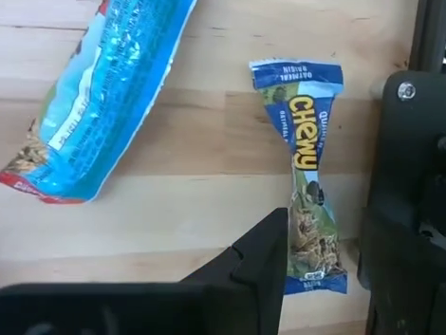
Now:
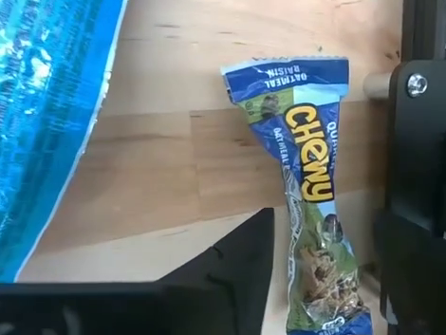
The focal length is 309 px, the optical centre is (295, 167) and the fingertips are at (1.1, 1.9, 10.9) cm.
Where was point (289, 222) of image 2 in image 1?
[292, 189]
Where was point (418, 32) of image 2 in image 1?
[422, 47]
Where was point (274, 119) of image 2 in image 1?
[281, 104]
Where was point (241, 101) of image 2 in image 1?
[260, 88]
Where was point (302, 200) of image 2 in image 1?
[293, 166]
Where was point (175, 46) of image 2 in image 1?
[220, 43]
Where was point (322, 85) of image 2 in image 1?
[322, 83]
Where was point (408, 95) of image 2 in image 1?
[398, 99]
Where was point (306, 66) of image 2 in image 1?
[312, 67]
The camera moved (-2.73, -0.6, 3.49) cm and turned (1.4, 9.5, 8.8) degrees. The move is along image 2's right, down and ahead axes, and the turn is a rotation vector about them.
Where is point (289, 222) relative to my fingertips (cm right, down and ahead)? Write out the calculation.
Match in image 1: (292, 189)
Lens distortion: small
With the camera's turn undone = (292, 189) rotated by (-1.4, -9.5, -8.8) degrees = (244, 201)
Shift in x = 244 − 289 = -45 px
Pixels from centre = 244 − 295 = -51 px
Depth = (focal length × move right − pixels from centre × move ahead) / shift = (309 × (-2.73) − (-51) × 3.49) / (-45) = (-843.57 − (-177.99)) / (-45) = -665.58 / (-45) = 14.8 cm
Right of the camera = (x − centre x) × depth / focal length = (289 − 295) × 14.8 / 309 = -0.3 cm
Down from the camera = (y − centre y) × depth / focal length = (222 − 167) × 14.8 / 309 = 2.6 cm
From the fingertips = (right, down, depth) − fingertips = (-0.3, 2.6, 14.8) − (1.1, 1.9, 10.9) = (-1.4, 0.7, 3.9) cm
Between the fingers? no
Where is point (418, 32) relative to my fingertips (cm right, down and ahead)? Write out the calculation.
Match in image 1: (422, 47)
Lens distortion: small
With the camera's turn undone = (422, 47) rotated by (-1.4, -9.5, -8.8) degrees = (347, 48)
Shift in x = 347 − 418 = -71 px
Pixels from centre = 347 − 295 = 52 px
Depth = (focal length × move right − pixels from centre × move ahead) / shift = (309 × (-2.73) − 52 × 3.49) / (-71) = (-843.57 − 181.48) / (-71) = -1025.05 / (-71) = 14.4 cm
Right of the camera = (x − centre x) × depth / focal length = (418 − 295) × 14.4 / 309 = 5.7 cm
Down from the camera = (y − centre y) × depth / focal length = (32 − 167) × 14.4 / 309 = -6.3 cm
From the fingertips = (right, down, depth) − fingertips = (5.7, -6.3, 14.4) − (1.1, 1.9, 10.9) = (4.6, -8.2, 3.5) cm
Between the fingers? no
